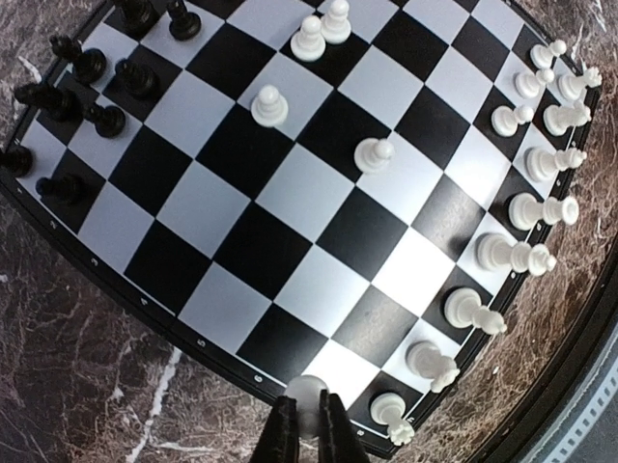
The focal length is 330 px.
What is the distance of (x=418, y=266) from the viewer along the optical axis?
148 mm

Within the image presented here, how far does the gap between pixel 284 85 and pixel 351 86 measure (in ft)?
0.102

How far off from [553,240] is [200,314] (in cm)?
21.3

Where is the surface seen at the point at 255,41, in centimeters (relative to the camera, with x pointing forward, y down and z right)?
(13.7, -9.0, -2.1)

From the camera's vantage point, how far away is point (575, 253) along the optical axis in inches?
6.83

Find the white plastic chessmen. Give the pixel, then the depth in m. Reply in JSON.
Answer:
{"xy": [536, 207], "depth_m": 0.135}

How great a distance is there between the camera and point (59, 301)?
154mm

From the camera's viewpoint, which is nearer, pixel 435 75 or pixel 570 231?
pixel 435 75

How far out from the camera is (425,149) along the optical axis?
0.477 ft

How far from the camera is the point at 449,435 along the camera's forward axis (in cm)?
17.4

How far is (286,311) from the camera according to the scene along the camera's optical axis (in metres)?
0.145

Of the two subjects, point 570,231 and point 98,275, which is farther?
point 570,231

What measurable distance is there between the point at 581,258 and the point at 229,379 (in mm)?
239

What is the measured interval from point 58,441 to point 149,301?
0.154 meters

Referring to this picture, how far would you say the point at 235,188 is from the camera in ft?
0.462

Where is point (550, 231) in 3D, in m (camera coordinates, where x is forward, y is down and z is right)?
(0.171, 0.000, 0.160)

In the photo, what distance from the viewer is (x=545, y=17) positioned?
0.538 feet

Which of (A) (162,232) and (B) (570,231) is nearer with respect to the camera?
(A) (162,232)
